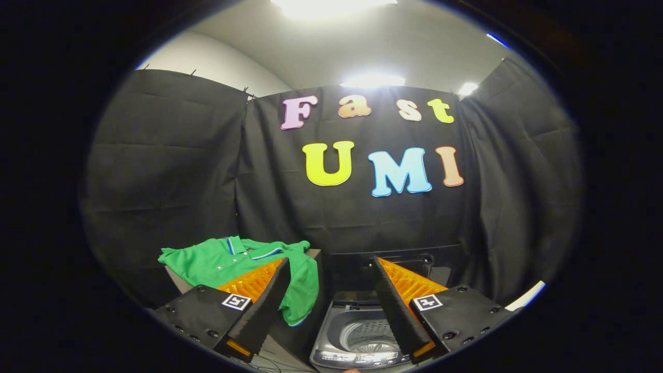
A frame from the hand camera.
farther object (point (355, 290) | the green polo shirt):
point (355, 290)
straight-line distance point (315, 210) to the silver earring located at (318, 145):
not in the image
